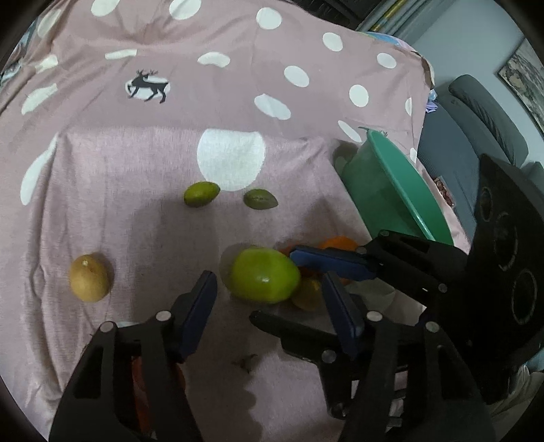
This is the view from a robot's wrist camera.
Q1. For the point at (189, 293) and the point at (420, 196), whose distance to the camera is larger? Tell me briefly.
A1. Probably the point at (420, 196).

Q2. At what distance from the camera does the point at (369, 97) appear in inches? No need to be exact. Tell me briefly.
A2. 19 inches, roughly.

Q3. Tell me the distance from the viewpoint to the point at (292, 121). Measure in inches. No need to be exact. Tell me briefly.
A3. About 12 inches.

Q4. Judge whether the point at (239, 265) lies more than 2 inches away from the camera.
A4. Yep.

Q5. The point at (203, 216) or the point at (269, 127), which one's closer? Tell me briefly.
A5. The point at (203, 216), by the look of it.

